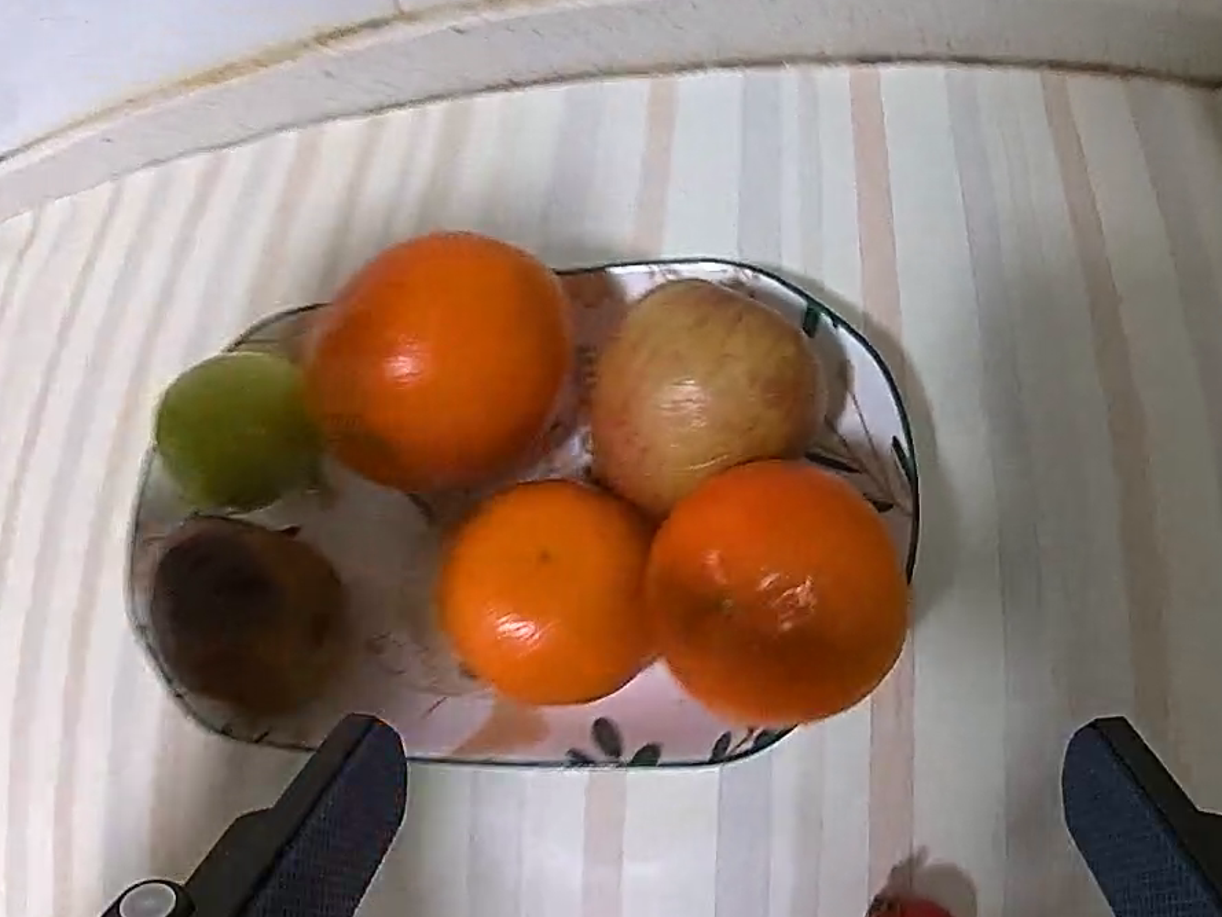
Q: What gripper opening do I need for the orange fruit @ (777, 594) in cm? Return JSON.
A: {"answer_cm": 6.0}
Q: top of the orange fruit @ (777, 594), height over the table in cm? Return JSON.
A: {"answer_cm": 7.7}
